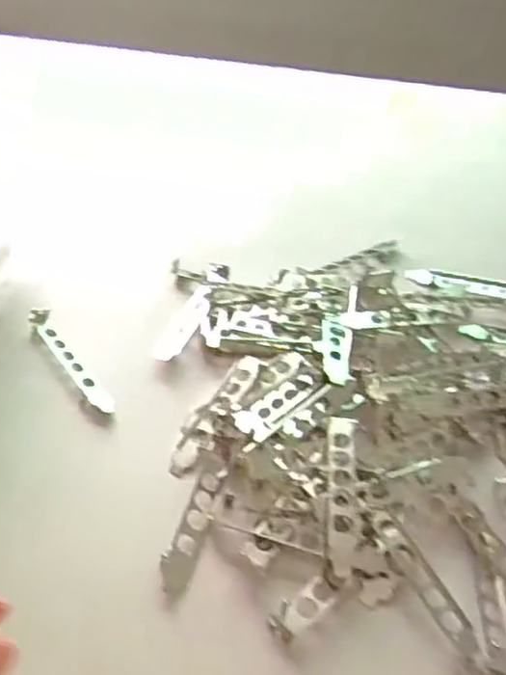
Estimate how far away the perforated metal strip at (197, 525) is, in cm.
45.0
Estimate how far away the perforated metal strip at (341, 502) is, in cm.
44.9
